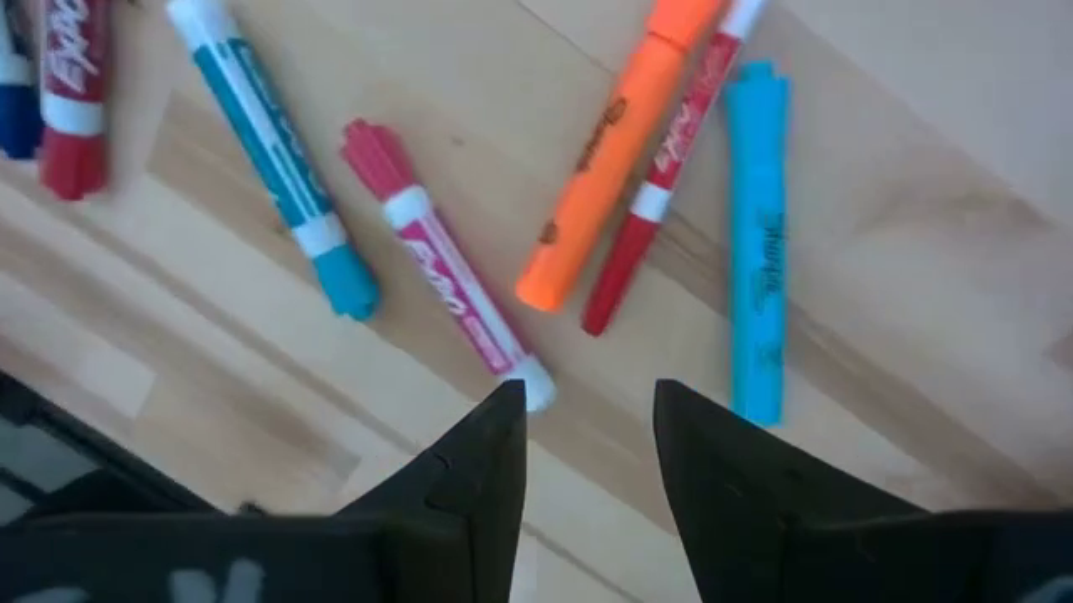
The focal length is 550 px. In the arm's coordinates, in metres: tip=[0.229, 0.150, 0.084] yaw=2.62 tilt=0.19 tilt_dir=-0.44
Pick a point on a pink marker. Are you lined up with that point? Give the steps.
Pink marker: at (440, 265)
Where the gripper would land: (616, 269)
Error right in the picture ≈ -0.061 m
Error up in the picture ≈ 0.000 m
Picture right, in the arm's axes = (cos(yaw), sin(yaw)) = (cos(2.62), sin(2.62)) = (-0.867, 0.498)
Picture up, in the arm's axes = (-sin(yaw), cos(yaw)) = (-0.498, -0.867)
Move = error right · picture right + error up · picture up = -0.061 · (-0.867, 0.498) + 0.000 · (-0.498, -0.867) = (0.053, -0.030) m
New position = tip + move = (0.229, 0.150) + (0.053, -0.030) = (0.282, 0.120) m
Distance to move = √(0.053² + (-0.030)²) = 0.061 m
Lined up (within 0.02 m)? 0.061 ≥ 0.02, so no
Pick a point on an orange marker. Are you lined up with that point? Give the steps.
Orange marker: at (612, 154)
Where the gripper would land: (616, 269)
Error right in the picture ≈ -0.004 m
Error up in the picture ≈ 0.038 m
Picture right, in the arm's axes = (cos(yaw), sin(yaw)) = (cos(2.62), sin(2.62)) = (-0.867, 0.498)
Picture up, in the arm's axes = (-sin(yaw), cos(yaw)) = (-0.498, -0.867)
Move = error right · picture right + error up · picture up = -0.004 · (-0.867, 0.498) + 0.038 · (-0.498, -0.867) = (-0.015, -0.035) m
New position = tip + move = (0.229, 0.150) + (-0.015, -0.035) = (0.214, 0.115) m
Distance to move = √((-0.015)² + (-0.035)²) = 0.038 m
Lined up (within 0.02 m)? 0.038 ≥ 0.02, so no
